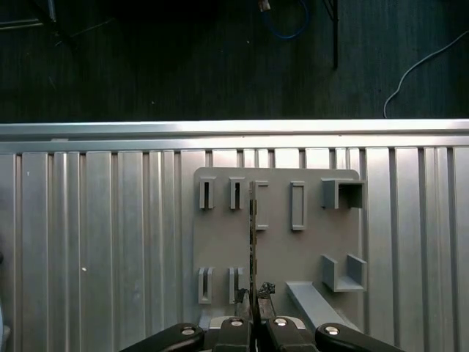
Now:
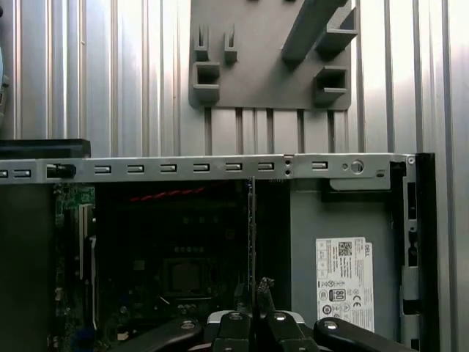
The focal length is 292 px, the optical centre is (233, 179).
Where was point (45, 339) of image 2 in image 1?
out of view
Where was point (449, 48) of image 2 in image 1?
[457, 265]
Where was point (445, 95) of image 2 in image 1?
[454, 314]
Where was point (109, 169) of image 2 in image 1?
out of view
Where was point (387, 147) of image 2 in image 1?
out of view
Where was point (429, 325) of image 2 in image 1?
out of view
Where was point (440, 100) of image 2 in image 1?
[448, 319]
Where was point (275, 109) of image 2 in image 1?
hidden
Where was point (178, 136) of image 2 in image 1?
out of view
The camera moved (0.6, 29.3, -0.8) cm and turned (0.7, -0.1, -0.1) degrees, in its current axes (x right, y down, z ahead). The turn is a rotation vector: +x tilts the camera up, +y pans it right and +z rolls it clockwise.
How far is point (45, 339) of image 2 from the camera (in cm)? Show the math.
Match in image 1: out of view, so can't triangulate
Depth by eye: about 32.7 cm
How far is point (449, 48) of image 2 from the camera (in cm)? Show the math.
Match in image 1: (457, 265)
Lens distortion: small
With the camera's turn undone = (457, 265) rotated by (-0.7, 0.1, 0.1) degrees = (458, 269)
Parallax in y = 269 - 48 = 221 px
Pixels from centre = 269 - 179 = 90 px
Depth = (focal length * move down - pixels from centre * move ahead) / parallax = (292 * 29.3 - 90 * (-0.8)) / 221 = (8555.6 - (-72)) / 221 = 8627.6 / 221 = 39.0 cm
